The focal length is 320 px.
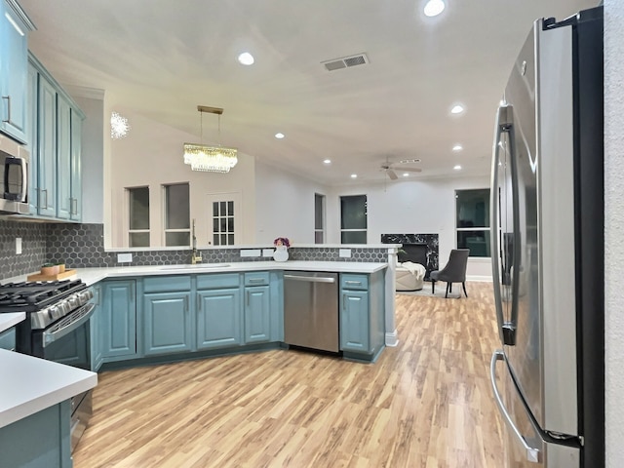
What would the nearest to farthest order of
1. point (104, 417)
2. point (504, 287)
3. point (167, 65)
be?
1. point (504, 287)
2. point (104, 417)
3. point (167, 65)

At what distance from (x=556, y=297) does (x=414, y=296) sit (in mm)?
5719

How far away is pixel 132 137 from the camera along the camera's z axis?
6055mm

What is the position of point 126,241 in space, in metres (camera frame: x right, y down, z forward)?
(-3.93, 0.15, 6.79)

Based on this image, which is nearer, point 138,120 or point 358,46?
point 358,46

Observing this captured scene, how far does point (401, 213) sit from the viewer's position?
8.68 metres

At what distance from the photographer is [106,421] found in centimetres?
206

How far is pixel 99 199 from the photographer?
10.6 ft

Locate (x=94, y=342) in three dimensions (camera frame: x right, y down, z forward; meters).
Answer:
(-1.77, 0.88, 2.60)

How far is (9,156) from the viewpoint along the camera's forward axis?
1.69m

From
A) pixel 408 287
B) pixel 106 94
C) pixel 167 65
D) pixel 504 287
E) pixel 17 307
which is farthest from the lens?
pixel 408 287

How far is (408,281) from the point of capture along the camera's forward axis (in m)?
6.62

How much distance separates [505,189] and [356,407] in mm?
1856

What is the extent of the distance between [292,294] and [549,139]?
2795mm

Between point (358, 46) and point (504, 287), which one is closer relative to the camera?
point (504, 287)

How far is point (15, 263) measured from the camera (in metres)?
2.55

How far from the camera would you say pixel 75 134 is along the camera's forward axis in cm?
291

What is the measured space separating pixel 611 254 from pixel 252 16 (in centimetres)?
233

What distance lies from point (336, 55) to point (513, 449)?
8.79 ft

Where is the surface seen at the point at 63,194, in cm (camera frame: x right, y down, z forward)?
(-207, -33, 267)

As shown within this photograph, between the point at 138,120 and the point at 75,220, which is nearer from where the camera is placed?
the point at 75,220

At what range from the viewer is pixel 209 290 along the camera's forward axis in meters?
3.12

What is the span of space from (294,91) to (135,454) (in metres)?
3.13
